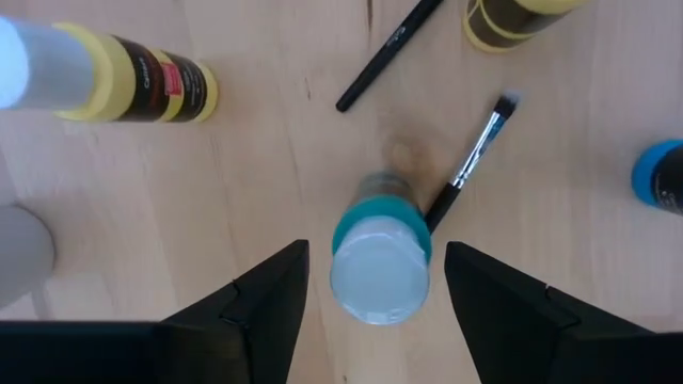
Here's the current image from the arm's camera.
If this photo were rotated a full 360 degrees, would the yellow bottle at <127, 86> end up to the left or right of the white cap at <380, 261>?
=> left
Hauling the blue cap at <656, 175> over to the brush at <469, 160>, which side of the blue cap at <656, 175> is the leading side, left or right?
=> left
Suppose a cable pulls the blue cap at <656, 175> and the white cap at <380, 261> toward the lens at the same speed. Does the white cap at <380, 261> arrive first?
=> yes
If the blue cap at <656, 175> were shoved sideways into the brush at <469, 160>, which side of the blue cap at <656, 175> would take the hit, right or left, as the camera sees it?
=> left
If you reflected this image in a mirror held along its bottom edge, would the reflection show the yellow bottle at <127, 86> to the left or right of the white cap at <380, 261>?
=> left
To stretch a string straight from the camera to one object, which needs the longer string, the brush at <469, 160> or the white cap at <380, 261>?
=> the brush
